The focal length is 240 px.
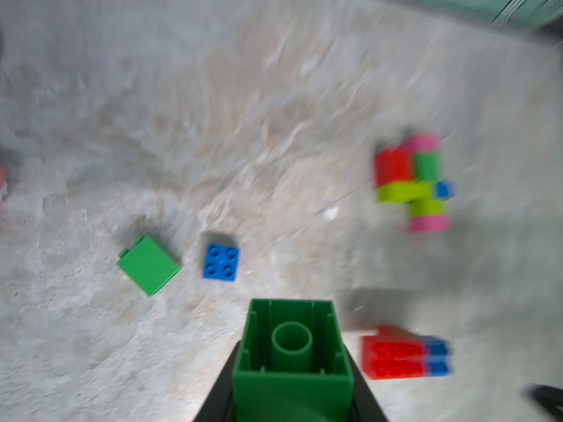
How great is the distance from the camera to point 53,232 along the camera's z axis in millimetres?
221

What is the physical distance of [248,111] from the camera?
11.31 inches

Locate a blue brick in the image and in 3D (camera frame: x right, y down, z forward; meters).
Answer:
(221, 261), at (-0.059, 0.047, 0.236)

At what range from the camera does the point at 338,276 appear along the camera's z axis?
28.5 centimetres

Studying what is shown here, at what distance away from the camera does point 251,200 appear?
0.27 metres

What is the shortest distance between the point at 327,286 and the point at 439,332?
0.577 ft

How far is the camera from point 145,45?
0.879 feet

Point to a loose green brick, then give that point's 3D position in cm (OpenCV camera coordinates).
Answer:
(148, 265), at (-11.5, 4.4, 20.9)

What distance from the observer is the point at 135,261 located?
20.7cm

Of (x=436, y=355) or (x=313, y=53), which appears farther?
(x=313, y=53)

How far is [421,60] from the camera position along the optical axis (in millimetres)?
373

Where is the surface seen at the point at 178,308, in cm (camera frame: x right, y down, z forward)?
(-10.2, 9.1, 23.7)

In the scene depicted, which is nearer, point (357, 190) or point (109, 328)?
point (109, 328)

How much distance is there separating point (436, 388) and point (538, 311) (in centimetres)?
22.9

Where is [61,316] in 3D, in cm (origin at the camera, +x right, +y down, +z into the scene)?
(-19.5, 8.8, 21.3)

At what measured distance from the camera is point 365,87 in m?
0.34

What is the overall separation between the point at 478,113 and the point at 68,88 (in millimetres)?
562

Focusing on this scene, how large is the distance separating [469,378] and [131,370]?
414 millimetres

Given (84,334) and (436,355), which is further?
(436,355)
